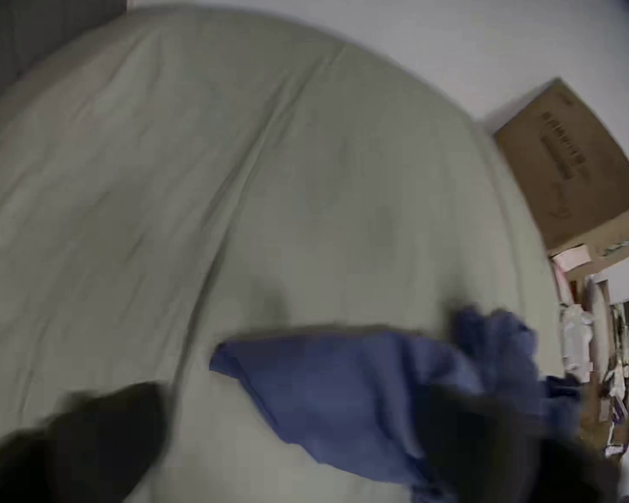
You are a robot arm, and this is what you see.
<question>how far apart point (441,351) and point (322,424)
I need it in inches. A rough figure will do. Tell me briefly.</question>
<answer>Just about 5 inches.</answer>
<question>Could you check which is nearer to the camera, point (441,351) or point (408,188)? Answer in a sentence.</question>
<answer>Point (441,351) is the nearer one.</answer>
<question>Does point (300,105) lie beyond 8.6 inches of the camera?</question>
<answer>yes</answer>
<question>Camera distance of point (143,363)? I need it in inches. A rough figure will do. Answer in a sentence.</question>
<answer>That's 5 inches.</answer>
